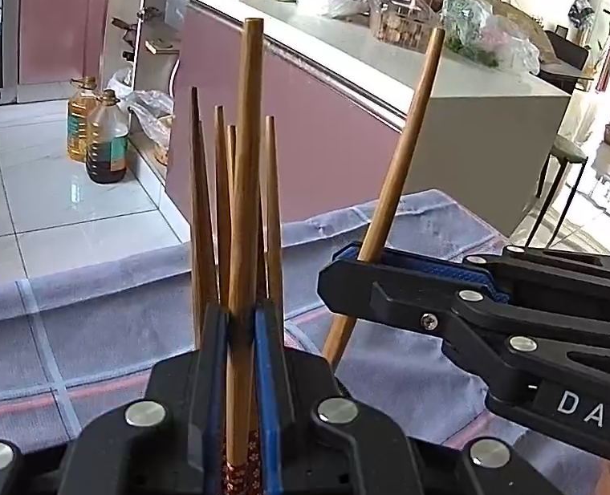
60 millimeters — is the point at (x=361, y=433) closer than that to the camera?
No.
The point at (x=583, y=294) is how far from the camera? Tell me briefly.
From the viewpoint of this photo, the point at (x=583, y=294) is 15.4 centimeters away.
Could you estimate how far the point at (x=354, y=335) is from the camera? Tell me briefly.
The point at (x=354, y=335) appears at a camera distance of 38.6 centimeters.
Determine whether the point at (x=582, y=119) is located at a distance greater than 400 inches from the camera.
No.
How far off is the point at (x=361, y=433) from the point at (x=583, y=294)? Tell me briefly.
The straight-line distance between the point at (x=583, y=294) and the point at (x=361, y=433) is 11.6 centimeters.
